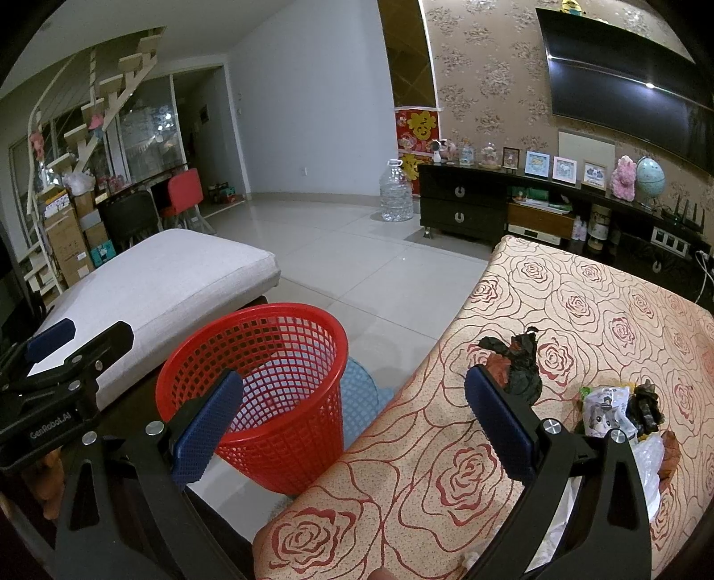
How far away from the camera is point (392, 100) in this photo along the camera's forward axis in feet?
5.324

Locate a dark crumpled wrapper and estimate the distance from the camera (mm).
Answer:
[518,362], 217 mm

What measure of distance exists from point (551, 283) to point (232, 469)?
32.65 inches

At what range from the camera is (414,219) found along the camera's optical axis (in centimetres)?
185.7

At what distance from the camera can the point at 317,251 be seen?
5.260 ft

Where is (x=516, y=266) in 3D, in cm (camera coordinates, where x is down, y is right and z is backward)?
(-5.4, 31.1, -46.0)

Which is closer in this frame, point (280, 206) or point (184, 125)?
point (280, 206)

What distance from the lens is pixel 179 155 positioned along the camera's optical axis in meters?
2.596

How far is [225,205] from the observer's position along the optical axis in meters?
3.447

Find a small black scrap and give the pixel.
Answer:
(647,406)

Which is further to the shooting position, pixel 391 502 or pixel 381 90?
pixel 381 90

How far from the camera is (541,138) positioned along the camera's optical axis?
3.743 feet

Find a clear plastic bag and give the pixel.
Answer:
(647, 464)

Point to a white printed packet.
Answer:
(609,411)

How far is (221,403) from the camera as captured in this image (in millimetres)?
87

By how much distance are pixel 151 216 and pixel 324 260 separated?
1.565 meters

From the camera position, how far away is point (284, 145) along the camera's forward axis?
2.583 m

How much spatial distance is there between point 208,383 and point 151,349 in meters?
0.213

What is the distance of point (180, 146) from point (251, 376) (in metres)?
3.568

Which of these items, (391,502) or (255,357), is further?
(255,357)

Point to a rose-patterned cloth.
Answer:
(580, 304)

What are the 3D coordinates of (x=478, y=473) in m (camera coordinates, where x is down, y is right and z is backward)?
(0.156, 0.109, -0.186)
